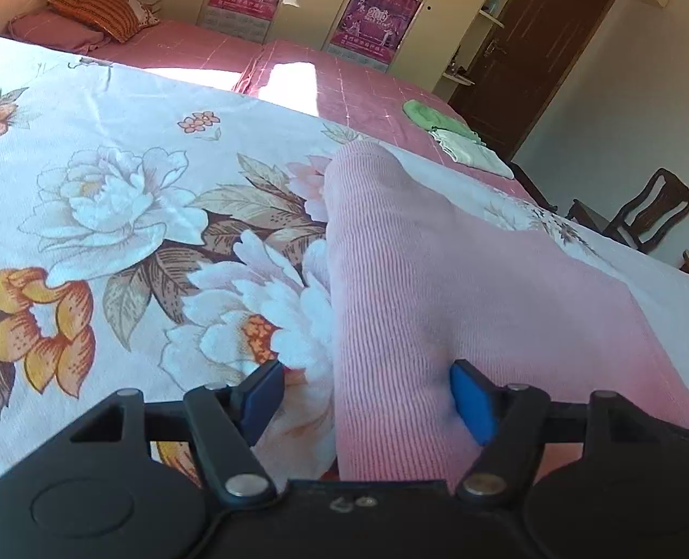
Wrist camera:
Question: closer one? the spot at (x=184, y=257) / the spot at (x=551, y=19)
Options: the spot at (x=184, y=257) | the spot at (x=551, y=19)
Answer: the spot at (x=184, y=257)

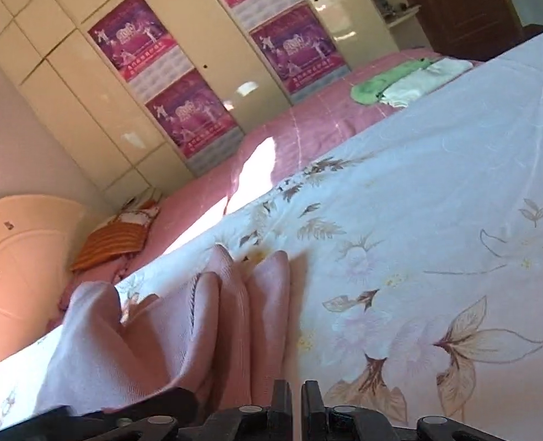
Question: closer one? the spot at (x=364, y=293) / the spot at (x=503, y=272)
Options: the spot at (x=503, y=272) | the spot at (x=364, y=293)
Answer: the spot at (x=503, y=272)

